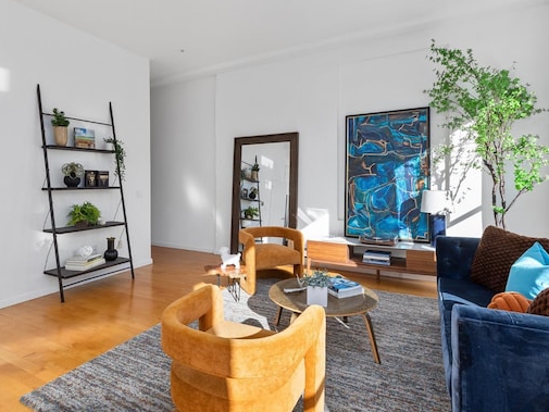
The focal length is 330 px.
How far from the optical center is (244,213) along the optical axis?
535 centimetres

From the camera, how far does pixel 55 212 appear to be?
366 cm

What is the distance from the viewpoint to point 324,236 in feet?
15.7

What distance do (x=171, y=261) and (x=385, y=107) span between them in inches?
150

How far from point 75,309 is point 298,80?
4.13 m

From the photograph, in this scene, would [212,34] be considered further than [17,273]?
Yes

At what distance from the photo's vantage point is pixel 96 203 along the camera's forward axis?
4.15m

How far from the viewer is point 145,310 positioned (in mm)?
3174

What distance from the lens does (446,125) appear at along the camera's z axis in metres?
3.99

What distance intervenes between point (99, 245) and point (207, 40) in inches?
123

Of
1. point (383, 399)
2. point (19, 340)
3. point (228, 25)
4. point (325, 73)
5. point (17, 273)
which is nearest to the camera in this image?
point (383, 399)

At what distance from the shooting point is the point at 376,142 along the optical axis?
4.42 meters

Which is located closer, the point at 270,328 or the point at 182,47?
the point at 270,328

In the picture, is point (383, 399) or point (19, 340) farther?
point (19, 340)

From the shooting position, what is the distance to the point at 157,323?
9.46ft

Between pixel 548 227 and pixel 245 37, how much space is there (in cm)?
419

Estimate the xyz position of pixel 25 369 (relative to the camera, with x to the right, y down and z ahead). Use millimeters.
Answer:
(-1674, 1094, 2118)

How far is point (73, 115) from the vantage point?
3855 mm

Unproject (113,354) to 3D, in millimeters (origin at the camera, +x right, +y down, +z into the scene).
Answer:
(-1156, 1065, 2304)

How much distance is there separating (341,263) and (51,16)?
4488 mm

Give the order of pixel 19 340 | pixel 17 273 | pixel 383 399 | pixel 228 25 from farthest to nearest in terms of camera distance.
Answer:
pixel 228 25 → pixel 17 273 → pixel 19 340 → pixel 383 399

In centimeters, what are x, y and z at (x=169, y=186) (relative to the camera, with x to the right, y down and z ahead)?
(-203, -38, 618)

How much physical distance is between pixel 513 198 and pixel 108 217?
4.94 meters
